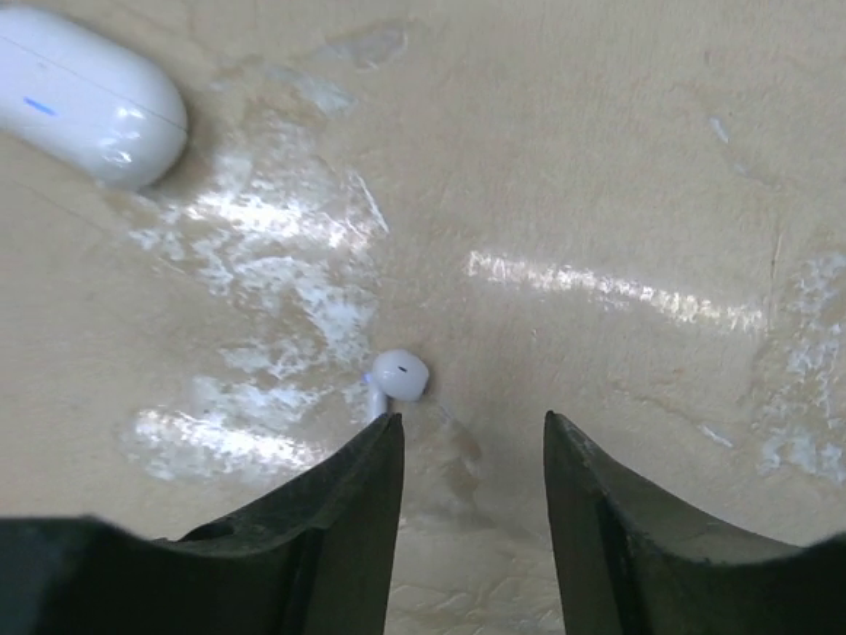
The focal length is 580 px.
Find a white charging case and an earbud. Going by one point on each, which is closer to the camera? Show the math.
White charging case: at (82, 96), depth ≈ 16.5 cm
Earbud: at (399, 376), depth ≈ 18.8 cm
Depths: 16.5 < 18.8
Closer to the camera: white charging case
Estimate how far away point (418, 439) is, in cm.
19.1
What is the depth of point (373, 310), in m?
0.190
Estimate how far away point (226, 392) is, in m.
0.193
